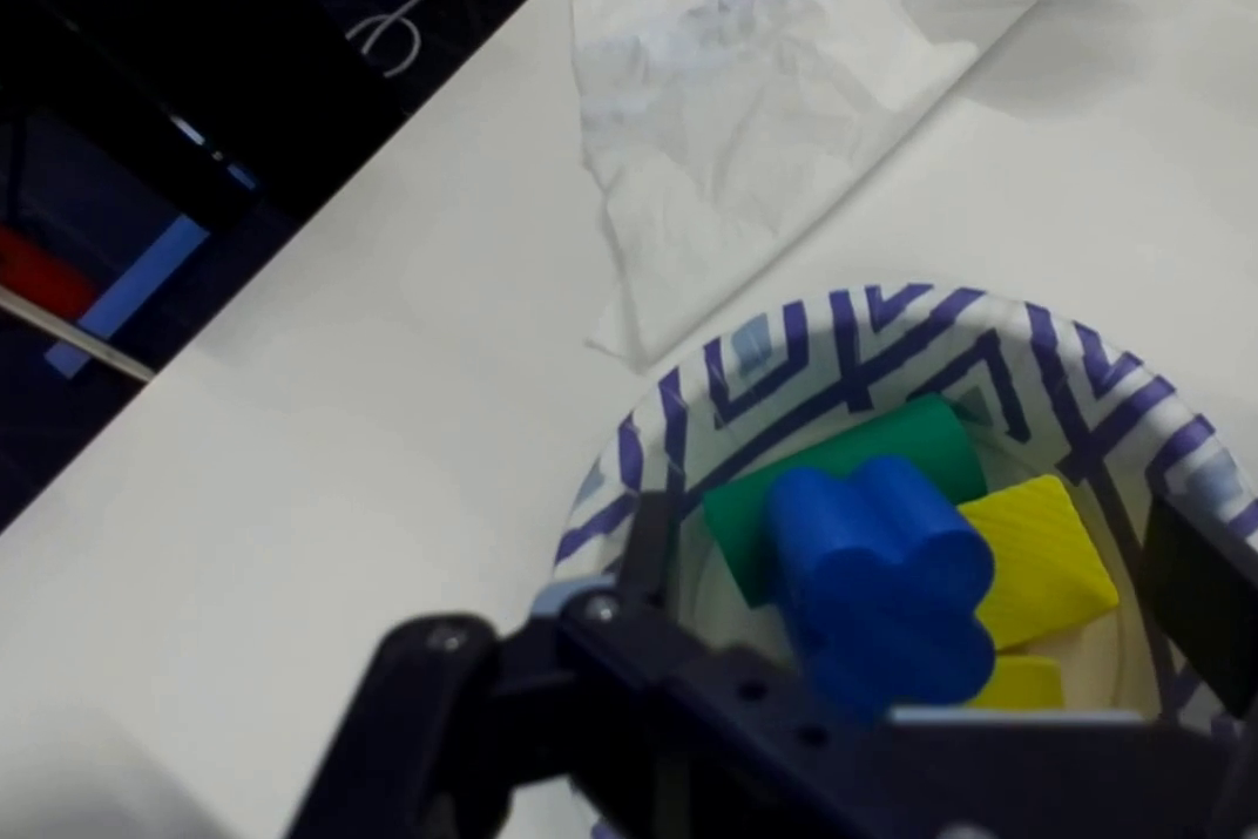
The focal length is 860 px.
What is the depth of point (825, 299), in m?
0.200
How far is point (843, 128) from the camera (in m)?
0.248
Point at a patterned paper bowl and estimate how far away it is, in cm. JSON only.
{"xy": [1067, 412], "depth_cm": 19.6}
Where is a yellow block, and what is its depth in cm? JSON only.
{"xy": [1052, 594], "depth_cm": 17.7}
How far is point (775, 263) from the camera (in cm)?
24.9
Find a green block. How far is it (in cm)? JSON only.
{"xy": [915, 432], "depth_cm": 19.6}
